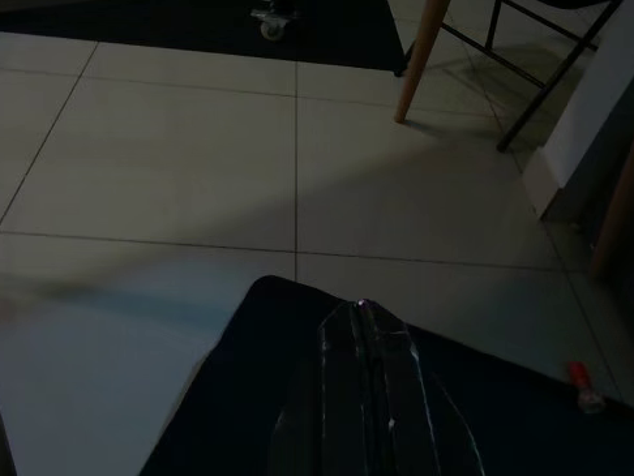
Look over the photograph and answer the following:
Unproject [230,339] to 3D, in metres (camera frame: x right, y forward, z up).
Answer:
(-0.149, 0.883, -0.173)

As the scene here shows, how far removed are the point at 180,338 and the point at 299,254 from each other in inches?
11.41

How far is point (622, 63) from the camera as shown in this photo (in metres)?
0.99

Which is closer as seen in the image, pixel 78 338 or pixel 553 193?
pixel 78 338

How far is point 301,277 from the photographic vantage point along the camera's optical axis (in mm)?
1007

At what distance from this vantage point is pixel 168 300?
3.034ft

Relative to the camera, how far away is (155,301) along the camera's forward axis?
3.014 feet

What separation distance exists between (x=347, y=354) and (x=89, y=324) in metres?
0.88

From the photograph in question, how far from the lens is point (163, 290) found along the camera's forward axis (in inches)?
36.96

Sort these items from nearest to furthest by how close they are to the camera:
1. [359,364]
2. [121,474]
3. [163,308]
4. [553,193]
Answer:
[359,364]
[121,474]
[163,308]
[553,193]

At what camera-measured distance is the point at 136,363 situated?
83.4cm

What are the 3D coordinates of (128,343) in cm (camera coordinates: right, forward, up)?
(-31.4, 85.6, -17.5)

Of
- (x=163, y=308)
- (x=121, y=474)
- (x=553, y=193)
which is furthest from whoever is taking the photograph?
(x=553, y=193)

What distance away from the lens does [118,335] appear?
0.86m

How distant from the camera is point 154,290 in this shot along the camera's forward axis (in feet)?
3.07

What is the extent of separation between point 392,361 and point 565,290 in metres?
1.13

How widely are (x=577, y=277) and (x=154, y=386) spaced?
2.898 ft

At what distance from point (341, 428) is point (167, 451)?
0.75 m

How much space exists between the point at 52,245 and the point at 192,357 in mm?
357

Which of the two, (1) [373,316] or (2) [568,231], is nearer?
(1) [373,316]

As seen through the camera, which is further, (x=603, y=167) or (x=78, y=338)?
(x=603, y=167)

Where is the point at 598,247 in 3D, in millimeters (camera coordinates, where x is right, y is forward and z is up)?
(570, 1049, -18)

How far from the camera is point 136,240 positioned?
1007mm
